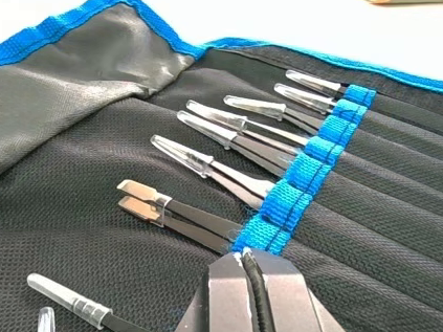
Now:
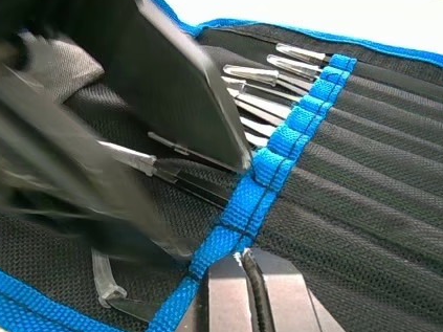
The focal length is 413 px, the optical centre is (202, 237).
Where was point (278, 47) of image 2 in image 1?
[288, 74]
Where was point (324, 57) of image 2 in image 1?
[339, 87]
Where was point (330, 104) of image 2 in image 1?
[341, 147]
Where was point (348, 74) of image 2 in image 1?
[365, 110]
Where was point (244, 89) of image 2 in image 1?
[244, 127]
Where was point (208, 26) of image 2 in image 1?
[214, 46]
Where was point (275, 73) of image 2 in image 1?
[282, 107]
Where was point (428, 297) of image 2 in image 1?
out of view
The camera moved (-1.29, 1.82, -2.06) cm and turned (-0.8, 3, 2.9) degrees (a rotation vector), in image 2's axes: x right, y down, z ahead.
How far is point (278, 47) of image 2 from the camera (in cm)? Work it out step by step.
Same point in image 1: (288, 74)
Lens distortion: small
With the camera's turn undone = (288, 74) rotated by (0.8, -3, -2.9) degrees = (258, 65)
Parallax in x = 258 - 278 = -20 px
Pixels from centre = 258 - 202 = 56 px
Depth = (focal length * move right - pixels from centre * move ahead) / parallax = (413 * (-1.29) - 56 * (-2.06)) / (-20) = (-532.77 - (-115.36)) / (-20) = -417.41 / (-20) = 20.9 cm
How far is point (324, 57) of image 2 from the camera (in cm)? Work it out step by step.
Same point in image 1: (339, 87)
Lens distortion: small
With the camera's turn undone = (339, 87) rotated by (0.8, -3, -2.9) degrees = (308, 77)
Parallax in y = 77 - 57 = 20 px
Pixels from centre = 77 - 237 = -160 px
Depth = (focal length * move down - pixels from centre * move ahead) / parallax = (413 * 1.82 - (-160) * (-2.06)) / 20 = (751.66 - 329.6) / 20 = 422.06 / 20 = 21.1 cm
